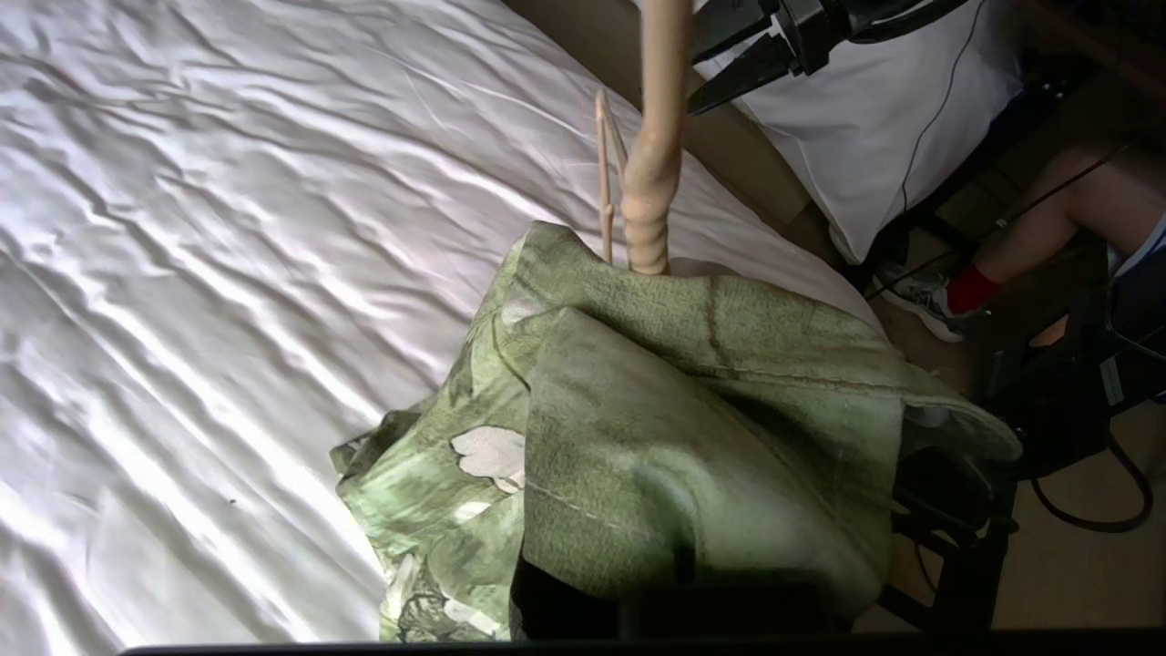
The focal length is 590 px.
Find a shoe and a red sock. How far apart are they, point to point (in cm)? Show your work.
Shoe: at (916, 294), depth ≈ 149.7 cm
Red sock: at (969, 290), depth ≈ 137.9 cm
Offset in the image plane ≈ 5.8 cm
Depth offset = 149.7 - 137.9 = 11.8 cm
Distance = √(offset in the image plane² + depth offset²) = √(5.8² + 11.8²) = 13.1 cm
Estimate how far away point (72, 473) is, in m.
0.388
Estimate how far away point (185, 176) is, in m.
0.509
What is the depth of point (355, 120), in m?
0.580
